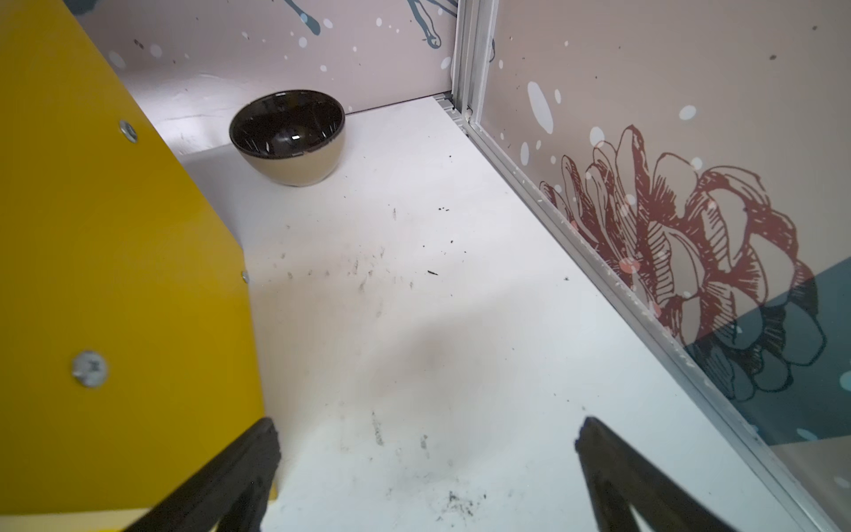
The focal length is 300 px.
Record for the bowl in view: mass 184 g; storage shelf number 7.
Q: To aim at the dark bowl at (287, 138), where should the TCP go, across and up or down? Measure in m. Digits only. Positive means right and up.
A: [-0.164, 0.054]
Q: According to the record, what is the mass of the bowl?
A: The mass of the bowl is 184 g.
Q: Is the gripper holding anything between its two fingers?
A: No, there is nothing between the gripper's fingers.
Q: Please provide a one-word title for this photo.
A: Bowl
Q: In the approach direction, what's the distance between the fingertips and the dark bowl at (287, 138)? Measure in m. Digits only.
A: 0.303
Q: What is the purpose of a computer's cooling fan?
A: A cooling fan moves air through the computer to carry heat away from its components.
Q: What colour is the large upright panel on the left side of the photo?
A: The large upright panel on the left is yellow.
